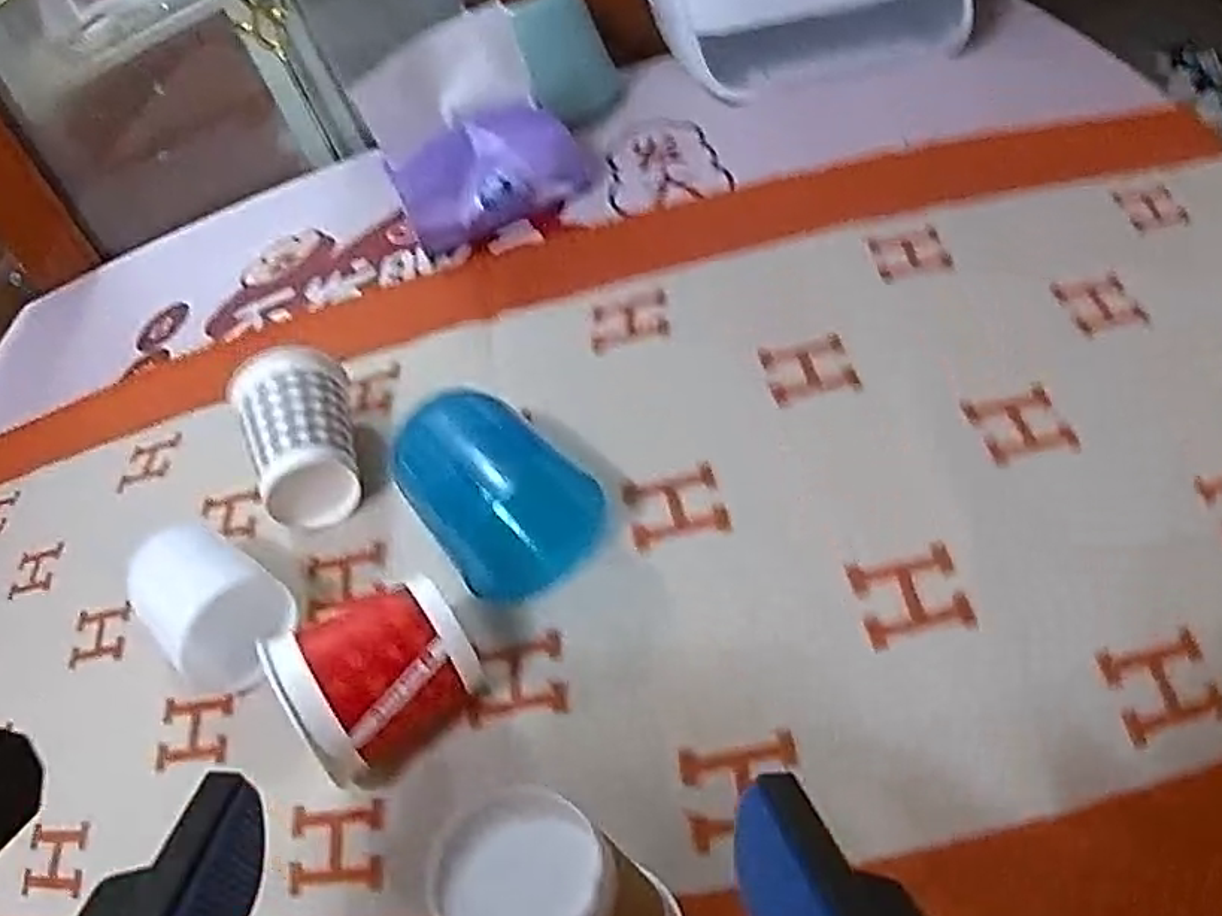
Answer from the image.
Is the blue plastic cup @ (508, 507) over 0.03 m wide? Answer yes or no. Answer: yes
Imagine someone sliding the white cup @ (200, 594) over to the blue plastic cup @ (508, 507). Right or left, in the image? Answer: right
